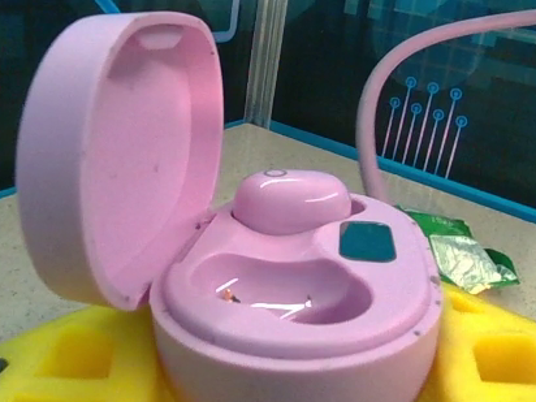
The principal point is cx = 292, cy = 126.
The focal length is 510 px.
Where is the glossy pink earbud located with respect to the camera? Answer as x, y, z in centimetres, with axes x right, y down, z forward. (0.0, 1.3, 8.6)
